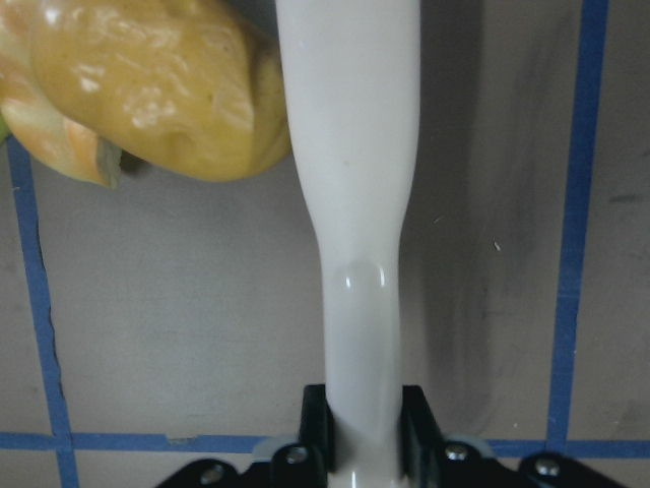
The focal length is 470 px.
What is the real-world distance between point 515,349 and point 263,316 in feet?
0.380

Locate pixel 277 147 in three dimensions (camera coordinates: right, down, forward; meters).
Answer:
(-0.017, -0.035, 0.168)

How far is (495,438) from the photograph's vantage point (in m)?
0.225

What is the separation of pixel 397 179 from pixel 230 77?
63 millimetres

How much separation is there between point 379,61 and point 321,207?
4.6 cm

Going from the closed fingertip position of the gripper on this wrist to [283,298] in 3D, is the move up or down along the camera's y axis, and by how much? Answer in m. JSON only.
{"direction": "up", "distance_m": 0.034}

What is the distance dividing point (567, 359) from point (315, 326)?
116mm

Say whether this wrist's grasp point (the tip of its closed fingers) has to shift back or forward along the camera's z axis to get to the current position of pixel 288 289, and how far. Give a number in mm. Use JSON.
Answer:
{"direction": "forward", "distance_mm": 54}

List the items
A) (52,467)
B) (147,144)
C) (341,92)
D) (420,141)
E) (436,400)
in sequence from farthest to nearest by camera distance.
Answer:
(52,467)
(436,400)
(420,141)
(147,144)
(341,92)

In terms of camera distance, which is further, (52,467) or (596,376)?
(52,467)

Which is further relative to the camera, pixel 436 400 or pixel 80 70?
pixel 436 400

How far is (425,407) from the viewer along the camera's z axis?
0.459 ft

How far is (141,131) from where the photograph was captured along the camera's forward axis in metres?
0.159

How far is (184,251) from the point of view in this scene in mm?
213

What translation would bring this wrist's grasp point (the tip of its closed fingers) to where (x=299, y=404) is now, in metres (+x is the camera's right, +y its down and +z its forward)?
(-0.025, 0.018, 0.066)

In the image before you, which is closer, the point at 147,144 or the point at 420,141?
the point at 147,144

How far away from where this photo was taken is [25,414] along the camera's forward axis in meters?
0.237

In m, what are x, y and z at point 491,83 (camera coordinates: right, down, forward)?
(0.066, -0.065, 0.189)

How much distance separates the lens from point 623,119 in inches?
7.46

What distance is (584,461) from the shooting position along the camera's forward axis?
8.87 inches

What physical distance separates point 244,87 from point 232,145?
0.020 m

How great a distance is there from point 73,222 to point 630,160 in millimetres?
241

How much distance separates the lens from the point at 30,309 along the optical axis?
8.81 inches

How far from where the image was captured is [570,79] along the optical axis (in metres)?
0.187

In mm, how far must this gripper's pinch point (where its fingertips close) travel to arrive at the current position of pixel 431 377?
70

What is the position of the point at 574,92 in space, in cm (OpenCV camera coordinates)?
(9.9, -6.2, 18.8)

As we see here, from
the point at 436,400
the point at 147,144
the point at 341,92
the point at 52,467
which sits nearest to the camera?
the point at 341,92
